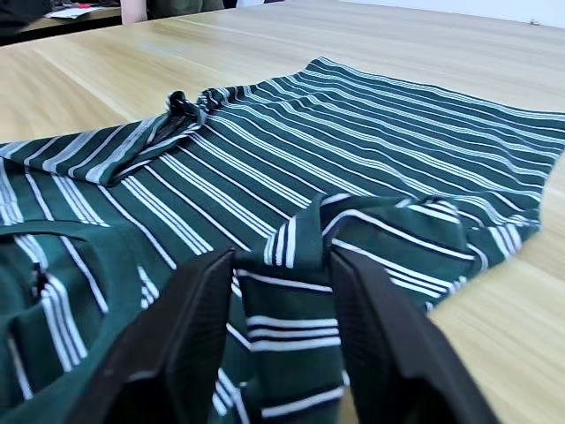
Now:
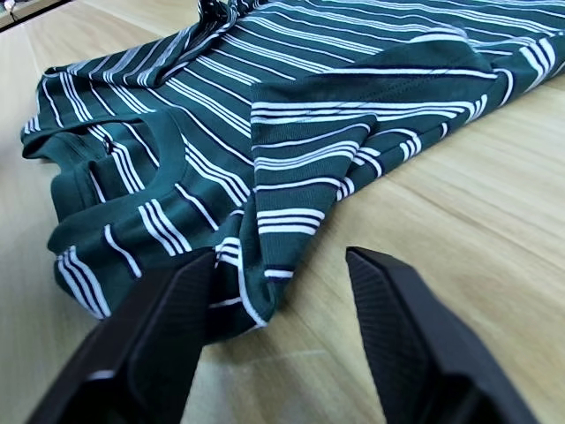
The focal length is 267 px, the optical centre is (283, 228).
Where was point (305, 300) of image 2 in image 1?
out of view
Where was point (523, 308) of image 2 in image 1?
out of view
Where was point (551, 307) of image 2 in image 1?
out of view
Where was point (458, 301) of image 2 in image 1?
out of view
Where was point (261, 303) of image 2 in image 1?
out of view
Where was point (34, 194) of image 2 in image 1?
out of view
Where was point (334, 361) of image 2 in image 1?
out of view
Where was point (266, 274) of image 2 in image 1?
out of view
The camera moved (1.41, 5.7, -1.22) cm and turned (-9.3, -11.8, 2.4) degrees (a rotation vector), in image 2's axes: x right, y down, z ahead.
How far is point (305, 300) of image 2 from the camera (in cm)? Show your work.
Same point in image 1: out of view, so can't triangulate
Depth by eye: about 10.5 cm
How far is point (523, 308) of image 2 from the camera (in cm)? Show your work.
Same point in image 1: out of view, so can't triangulate
Depth by eye: about 8.9 cm
